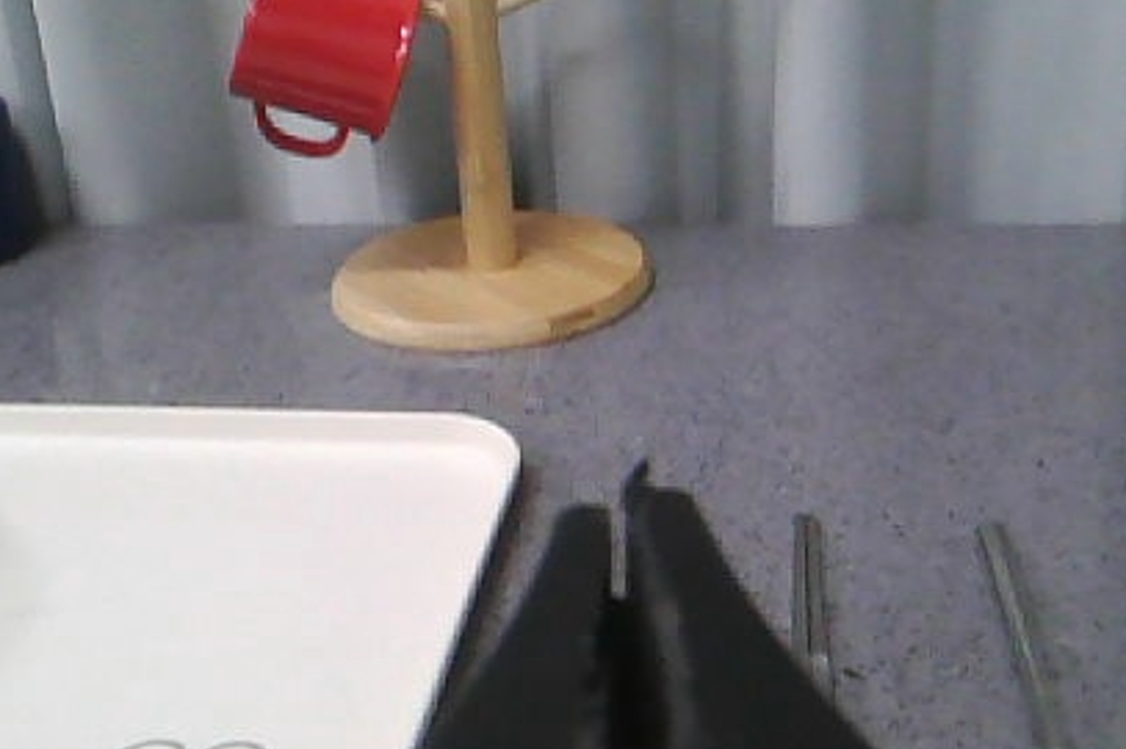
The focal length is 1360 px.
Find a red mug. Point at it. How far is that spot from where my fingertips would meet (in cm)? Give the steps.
Where the fingertips would meet: pixel (637, 601), depth ~ 11.7 cm
Red mug: pixel (325, 45), depth ~ 55.1 cm
Forward = object depth - fingertip depth = 55.1 - 11.7 = 43.4 cm
Right of the fingertips ~ -11.5 cm
Down from the fingertips ~ -10.6 cm
Straight-line distance = sqrt(forward**2 + right**2 + down**2) = sqrt(43.4**2 + (-11.5)**2 + (-10.6)**2) = 46.1 cm
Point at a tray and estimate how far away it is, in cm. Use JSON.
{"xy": [164, 661], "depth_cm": 39.6}
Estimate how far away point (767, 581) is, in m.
0.421
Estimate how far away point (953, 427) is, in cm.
50.4
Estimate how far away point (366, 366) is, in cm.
57.0
